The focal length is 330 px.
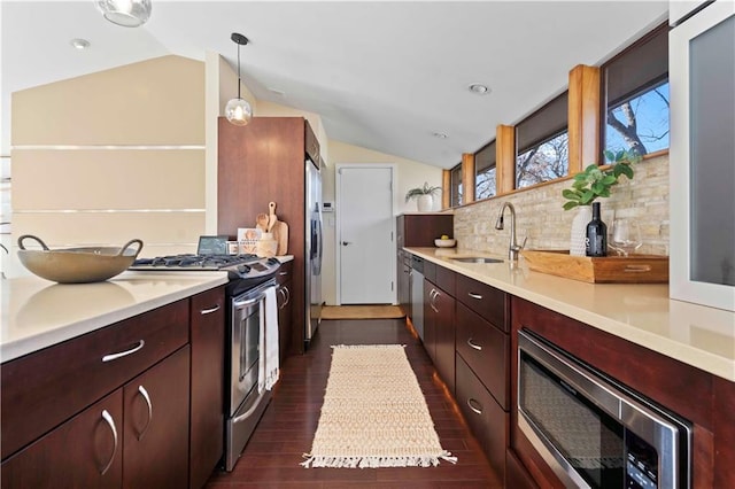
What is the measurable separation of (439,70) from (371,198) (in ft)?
9.50

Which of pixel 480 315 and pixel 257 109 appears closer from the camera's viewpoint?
pixel 480 315

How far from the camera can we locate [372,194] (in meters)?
5.18

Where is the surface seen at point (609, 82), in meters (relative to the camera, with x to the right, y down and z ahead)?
(1.29, -0.86, 1.76)

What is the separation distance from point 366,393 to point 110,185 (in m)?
3.34

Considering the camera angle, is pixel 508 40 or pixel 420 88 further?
pixel 420 88

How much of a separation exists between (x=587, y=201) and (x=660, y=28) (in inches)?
31.8

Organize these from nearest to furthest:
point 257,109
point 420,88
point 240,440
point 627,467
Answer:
point 627,467, point 240,440, point 420,88, point 257,109

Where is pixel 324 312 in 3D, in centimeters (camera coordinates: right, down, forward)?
(-61, 97, 469)

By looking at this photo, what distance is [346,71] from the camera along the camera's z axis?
2855mm

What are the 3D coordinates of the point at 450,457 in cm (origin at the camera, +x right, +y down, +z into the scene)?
(40, 103, 159)

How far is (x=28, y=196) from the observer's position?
132 inches

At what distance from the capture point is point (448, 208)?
15.5ft

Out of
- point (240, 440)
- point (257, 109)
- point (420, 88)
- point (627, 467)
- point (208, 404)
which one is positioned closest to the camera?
point (627, 467)

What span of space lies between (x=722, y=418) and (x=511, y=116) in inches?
102

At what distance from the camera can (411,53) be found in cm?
229

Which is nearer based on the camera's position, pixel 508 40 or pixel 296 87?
pixel 508 40

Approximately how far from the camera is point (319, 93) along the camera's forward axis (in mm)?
3531

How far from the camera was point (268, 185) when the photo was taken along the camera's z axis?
305 centimetres

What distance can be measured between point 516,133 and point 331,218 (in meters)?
3.02

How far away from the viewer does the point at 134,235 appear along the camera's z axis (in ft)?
11.3

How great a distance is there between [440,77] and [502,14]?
0.76 meters

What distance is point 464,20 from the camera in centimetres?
183
